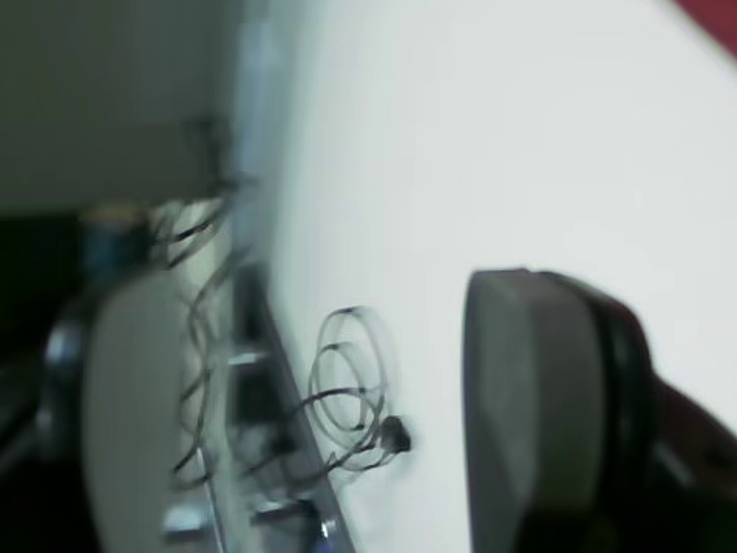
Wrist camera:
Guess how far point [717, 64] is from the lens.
The camera is 25.1 cm from point [717, 64].

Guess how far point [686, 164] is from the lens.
The camera is 26.3 cm from point [686, 164].

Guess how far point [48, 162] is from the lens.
The camera is 88.1 cm from point [48, 162].

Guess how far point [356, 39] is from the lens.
The camera is 55.4 cm from point [356, 39].

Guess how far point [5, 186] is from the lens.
The camera is 88.4 cm from point [5, 186].

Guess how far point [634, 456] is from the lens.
The camera is 8.1 cm from point [634, 456].

